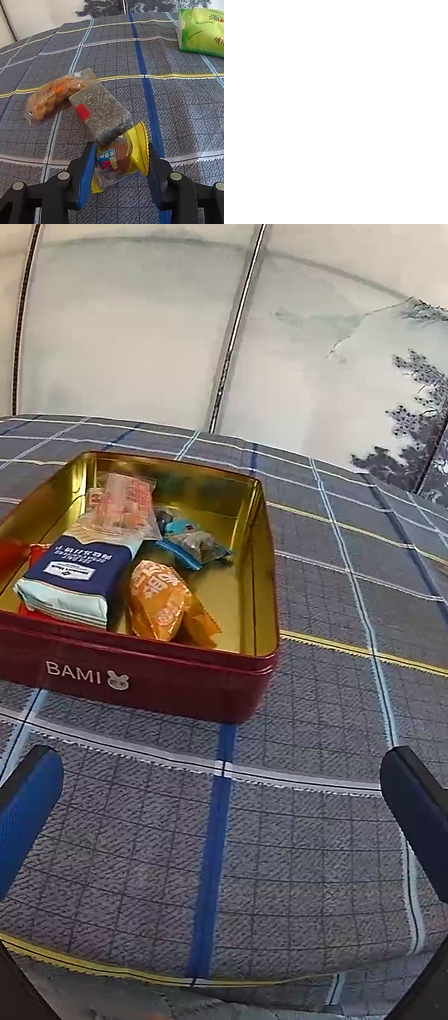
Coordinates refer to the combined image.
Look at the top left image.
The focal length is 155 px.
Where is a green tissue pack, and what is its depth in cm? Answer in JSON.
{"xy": [215, 35], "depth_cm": 18.1}
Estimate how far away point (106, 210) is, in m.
0.10
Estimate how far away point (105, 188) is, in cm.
11.1
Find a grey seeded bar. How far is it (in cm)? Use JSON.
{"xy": [102, 112], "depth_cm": 13.2}
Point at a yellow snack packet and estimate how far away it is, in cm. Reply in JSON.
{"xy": [118, 160], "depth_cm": 10.2}
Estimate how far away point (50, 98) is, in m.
0.16
